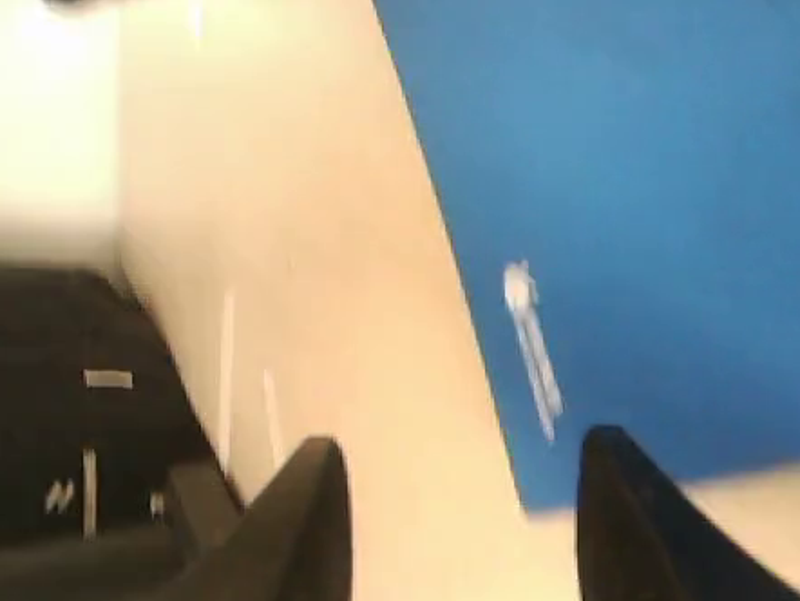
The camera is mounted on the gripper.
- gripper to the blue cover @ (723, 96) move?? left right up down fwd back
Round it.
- right 2 inches, up 2 inches and forward 2 inches
